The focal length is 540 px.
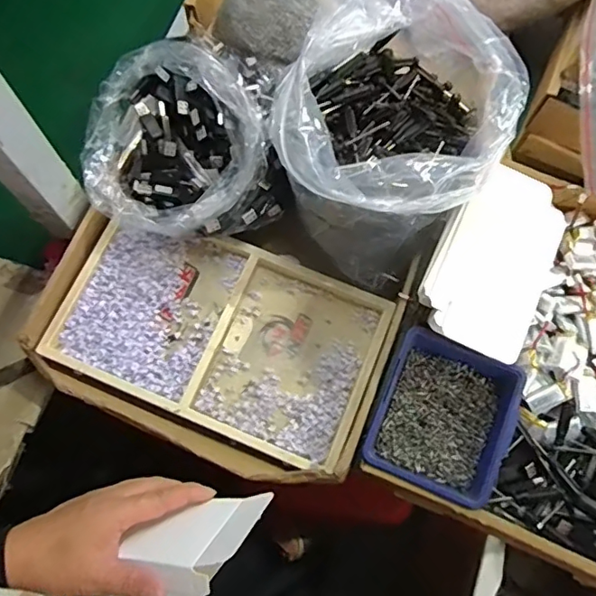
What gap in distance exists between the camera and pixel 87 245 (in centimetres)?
58.2

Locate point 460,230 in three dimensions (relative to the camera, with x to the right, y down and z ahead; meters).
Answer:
(0.150, -0.062, 0.502)

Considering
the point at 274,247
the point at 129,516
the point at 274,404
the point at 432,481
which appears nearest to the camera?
the point at 129,516

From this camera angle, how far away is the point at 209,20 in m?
0.70

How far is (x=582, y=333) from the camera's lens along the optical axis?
1.849ft

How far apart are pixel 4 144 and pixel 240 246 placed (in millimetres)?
249

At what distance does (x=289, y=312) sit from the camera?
0.60 metres

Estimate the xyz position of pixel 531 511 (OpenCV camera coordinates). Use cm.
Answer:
(22.5, 20.5, 52.2)

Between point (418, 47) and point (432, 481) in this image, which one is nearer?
point (432, 481)

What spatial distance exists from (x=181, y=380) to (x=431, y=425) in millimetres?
259

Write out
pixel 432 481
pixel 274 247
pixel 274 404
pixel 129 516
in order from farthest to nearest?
pixel 274 247 > pixel 274 404 > pixel 432 481 > pixel 129 516

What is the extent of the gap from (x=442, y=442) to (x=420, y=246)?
0.655 feet

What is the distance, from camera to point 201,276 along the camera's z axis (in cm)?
60.9

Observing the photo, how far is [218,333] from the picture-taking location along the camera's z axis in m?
0.57

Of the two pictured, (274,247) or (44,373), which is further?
(274,247)

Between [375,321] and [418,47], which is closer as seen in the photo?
[375,321]

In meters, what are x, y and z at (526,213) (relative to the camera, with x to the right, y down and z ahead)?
(0.212, -0.079, 0.505)

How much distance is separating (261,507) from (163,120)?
1.408ft

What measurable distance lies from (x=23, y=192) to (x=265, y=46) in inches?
12.05

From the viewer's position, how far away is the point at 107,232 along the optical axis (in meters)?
0.60

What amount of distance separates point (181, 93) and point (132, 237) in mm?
169

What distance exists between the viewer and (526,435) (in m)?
0.54

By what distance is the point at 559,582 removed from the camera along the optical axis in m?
1.13
